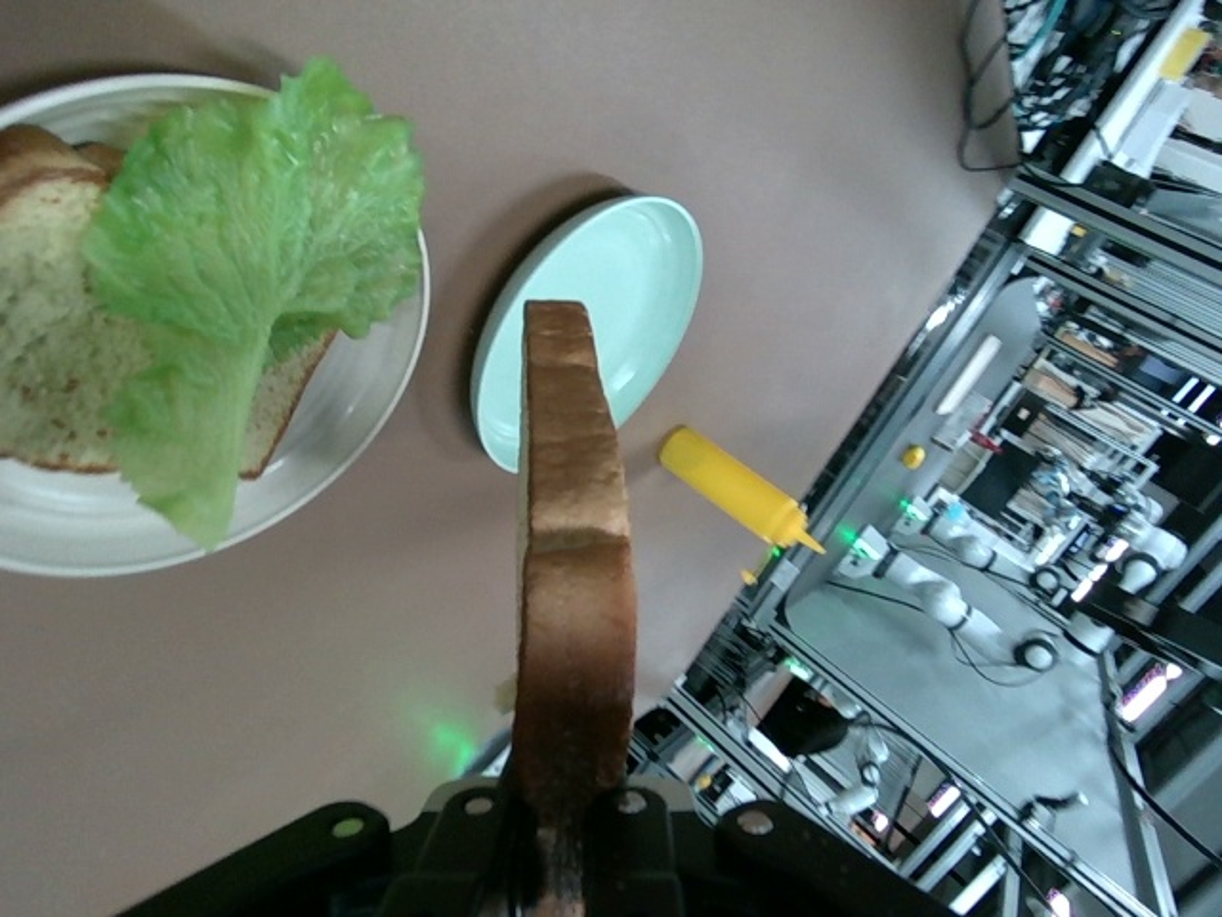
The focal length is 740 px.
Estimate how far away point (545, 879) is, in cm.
11.6
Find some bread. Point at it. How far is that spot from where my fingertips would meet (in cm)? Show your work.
Where the fingertips would meet: at (570, 747), depth ~ 16.4 cm
Bread: at (579, 591), depth ~ 10.4 cm
Ahead = object depth - fingertip depth = 10.4 - 16.4 = -6.0 cm
Right of the fingertips ~ 0.5 cm
Down from the fingertips ~ -4.5 cm
Straight-line distance = sqrt(ahead**2 + right**2 + down**2) = sqrt((-6.0)**2 + 0.5**2 + (-4.5)**2) = 7.5 cm
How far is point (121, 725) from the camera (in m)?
0.39
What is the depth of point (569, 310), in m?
0.16
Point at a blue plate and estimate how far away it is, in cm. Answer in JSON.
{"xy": [625, 256], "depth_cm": 47.5}
